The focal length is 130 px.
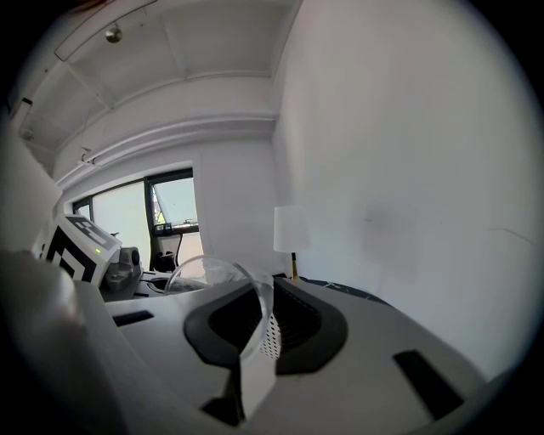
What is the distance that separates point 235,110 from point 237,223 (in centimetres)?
126.1

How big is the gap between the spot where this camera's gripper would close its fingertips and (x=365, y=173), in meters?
0.500

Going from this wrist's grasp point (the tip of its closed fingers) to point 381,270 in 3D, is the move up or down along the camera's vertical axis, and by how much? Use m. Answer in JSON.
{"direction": "down", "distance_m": 0.145}

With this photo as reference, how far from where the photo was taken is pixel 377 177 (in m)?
0.351

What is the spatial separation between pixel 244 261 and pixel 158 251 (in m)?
1.347

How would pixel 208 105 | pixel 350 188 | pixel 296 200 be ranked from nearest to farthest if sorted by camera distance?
pixel 350 188 → pixel 296 200 → pixel 208 105

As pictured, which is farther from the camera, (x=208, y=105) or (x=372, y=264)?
(x=208, y=105)

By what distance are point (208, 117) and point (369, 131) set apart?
133.2 centimetres

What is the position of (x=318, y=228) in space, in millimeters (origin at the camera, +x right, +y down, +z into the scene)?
(291, 78, 787)

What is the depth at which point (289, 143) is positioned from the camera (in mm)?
1027

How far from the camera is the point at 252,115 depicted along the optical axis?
1085 mm

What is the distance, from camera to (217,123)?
1.134m

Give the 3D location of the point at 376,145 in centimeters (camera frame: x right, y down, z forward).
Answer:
(34.5, -23.4, 32.7)

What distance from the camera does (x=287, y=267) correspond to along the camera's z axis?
1585mm

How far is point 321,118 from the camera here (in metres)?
0.557

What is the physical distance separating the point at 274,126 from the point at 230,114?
0.520m

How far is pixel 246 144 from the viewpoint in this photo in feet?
5.050

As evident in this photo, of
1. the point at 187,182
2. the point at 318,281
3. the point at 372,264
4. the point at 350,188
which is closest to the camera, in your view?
the point at 372,264

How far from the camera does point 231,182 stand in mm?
1542

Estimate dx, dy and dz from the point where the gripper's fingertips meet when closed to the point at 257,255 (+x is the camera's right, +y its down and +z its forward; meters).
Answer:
(-0.199, 0.478, 1.573)

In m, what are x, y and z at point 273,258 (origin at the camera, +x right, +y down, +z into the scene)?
(0.011, 0.594, 1.730)

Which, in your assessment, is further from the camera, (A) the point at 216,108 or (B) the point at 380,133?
(A) the point at 216,108

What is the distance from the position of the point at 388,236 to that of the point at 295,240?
1.061 ft

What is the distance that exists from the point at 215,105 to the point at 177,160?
88.7cm

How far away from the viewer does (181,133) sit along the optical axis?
1.105 metres

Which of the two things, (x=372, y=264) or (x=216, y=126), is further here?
(x=216, y=126)

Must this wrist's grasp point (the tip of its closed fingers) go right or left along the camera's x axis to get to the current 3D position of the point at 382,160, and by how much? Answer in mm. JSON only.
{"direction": "right", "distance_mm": 361}
